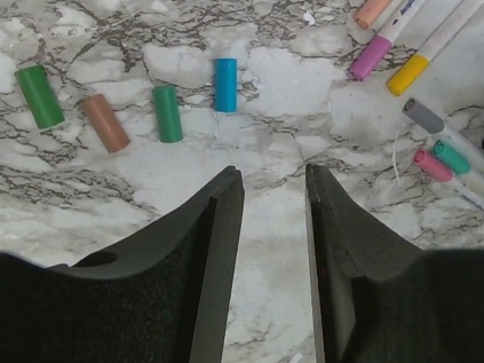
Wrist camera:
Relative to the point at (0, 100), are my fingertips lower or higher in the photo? Lower.
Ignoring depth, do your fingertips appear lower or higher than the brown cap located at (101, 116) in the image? Lower.
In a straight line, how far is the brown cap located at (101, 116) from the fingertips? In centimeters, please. ~12.3 cm.
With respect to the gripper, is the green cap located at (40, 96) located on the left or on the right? Left.
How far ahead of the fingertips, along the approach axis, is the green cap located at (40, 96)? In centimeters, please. ~6.6 cm.
